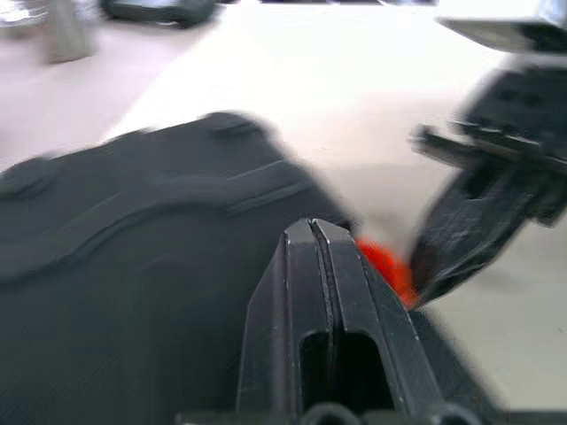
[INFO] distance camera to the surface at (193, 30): 526 mm
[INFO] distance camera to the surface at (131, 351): 108 mm
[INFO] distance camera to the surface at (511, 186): 134 mm
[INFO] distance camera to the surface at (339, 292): 64 mm
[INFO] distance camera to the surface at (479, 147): 143 mm
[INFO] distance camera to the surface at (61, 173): 163 mm
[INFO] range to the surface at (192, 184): 148 mm
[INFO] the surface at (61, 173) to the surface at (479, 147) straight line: 186 mm
